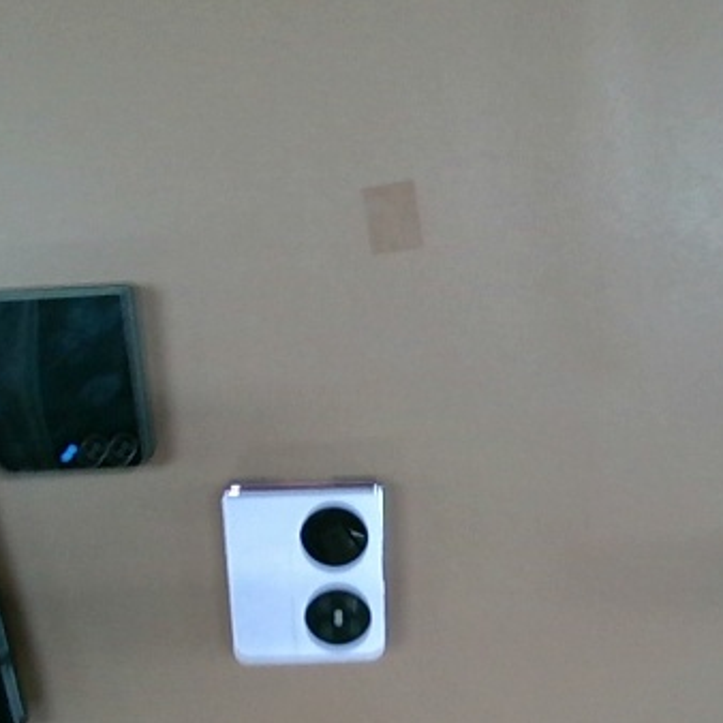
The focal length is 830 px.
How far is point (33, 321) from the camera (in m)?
0.367
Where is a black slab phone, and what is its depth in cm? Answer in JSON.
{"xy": [60, 358], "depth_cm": 37.2}
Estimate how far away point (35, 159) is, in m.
0.364
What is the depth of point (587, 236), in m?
0.378
